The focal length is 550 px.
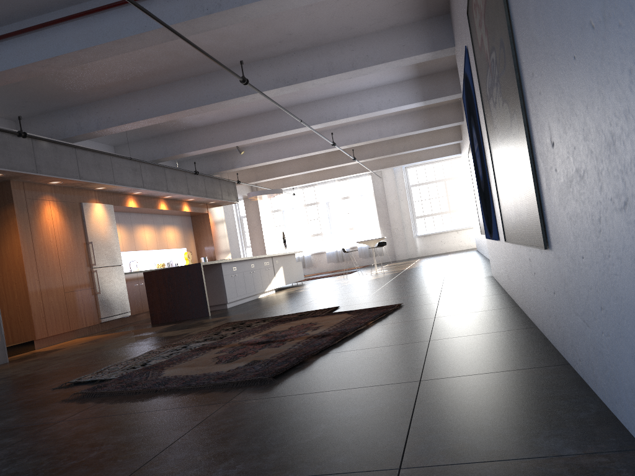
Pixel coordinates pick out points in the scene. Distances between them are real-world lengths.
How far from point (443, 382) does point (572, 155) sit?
4.39ft

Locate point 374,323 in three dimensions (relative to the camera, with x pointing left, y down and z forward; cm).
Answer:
(-33, 71, 531)

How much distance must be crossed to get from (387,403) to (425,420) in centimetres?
35

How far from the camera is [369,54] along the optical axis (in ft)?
27.6

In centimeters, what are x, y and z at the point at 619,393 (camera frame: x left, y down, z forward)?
(-94, 49, 186)

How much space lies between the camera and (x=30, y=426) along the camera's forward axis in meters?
3.34

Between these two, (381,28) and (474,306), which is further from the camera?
(381,28)

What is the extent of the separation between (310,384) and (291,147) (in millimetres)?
12075

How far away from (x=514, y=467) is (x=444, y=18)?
7.74 m

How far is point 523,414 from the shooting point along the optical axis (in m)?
2.14

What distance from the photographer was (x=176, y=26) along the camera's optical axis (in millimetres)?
5999

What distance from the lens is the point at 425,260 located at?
18.1 meters

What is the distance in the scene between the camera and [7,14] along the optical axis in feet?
20.1

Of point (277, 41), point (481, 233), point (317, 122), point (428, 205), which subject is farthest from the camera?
point (428, 205)

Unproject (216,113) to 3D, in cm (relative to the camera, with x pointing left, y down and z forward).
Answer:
(256, -281, 1130)

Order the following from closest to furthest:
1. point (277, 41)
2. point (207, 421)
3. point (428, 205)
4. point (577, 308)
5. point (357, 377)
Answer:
1. point (577, 308)
2. point (207, 421)
3. point (357, 377)
4. point (277, 41)
5. point (428, 205)

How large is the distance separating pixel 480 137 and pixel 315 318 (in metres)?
2.73

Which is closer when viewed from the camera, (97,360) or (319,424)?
(319,424)

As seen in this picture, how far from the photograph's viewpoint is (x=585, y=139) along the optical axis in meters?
1.76

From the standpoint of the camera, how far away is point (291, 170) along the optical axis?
17.7 metres

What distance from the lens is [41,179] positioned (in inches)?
353

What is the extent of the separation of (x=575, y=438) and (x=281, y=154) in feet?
44.4

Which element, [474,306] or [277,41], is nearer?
[474,306]
